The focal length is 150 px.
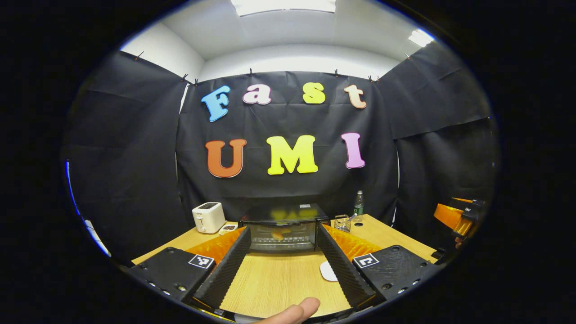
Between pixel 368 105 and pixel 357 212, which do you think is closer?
pixel 357 212

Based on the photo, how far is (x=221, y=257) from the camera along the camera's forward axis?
7.7 cm

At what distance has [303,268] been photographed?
37.7 cm

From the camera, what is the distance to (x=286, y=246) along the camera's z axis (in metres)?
0.491

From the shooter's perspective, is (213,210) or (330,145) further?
(330,145)

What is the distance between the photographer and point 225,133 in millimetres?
997

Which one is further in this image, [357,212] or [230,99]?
[230,99]

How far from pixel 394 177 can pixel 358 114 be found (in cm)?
67.1

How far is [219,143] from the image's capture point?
0.971 meters

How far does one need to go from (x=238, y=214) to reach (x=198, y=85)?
1.403 m

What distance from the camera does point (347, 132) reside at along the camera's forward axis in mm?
1005

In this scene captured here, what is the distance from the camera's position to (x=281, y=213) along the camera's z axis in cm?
56.9

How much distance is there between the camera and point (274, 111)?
103.3 cm

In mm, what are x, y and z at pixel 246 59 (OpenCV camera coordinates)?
(-446, -1395, 1172)

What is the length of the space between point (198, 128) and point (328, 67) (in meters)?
1.461

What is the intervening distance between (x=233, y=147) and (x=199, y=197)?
0.512 m

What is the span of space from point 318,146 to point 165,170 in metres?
1.156

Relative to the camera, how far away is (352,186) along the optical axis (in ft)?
3.203

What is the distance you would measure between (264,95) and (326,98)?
1.673ft

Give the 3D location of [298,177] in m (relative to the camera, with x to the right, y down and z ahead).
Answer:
(0.089, 0.091, 0.973)

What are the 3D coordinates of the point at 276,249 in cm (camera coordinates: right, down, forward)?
(-3.4, 38.2, 48.4)
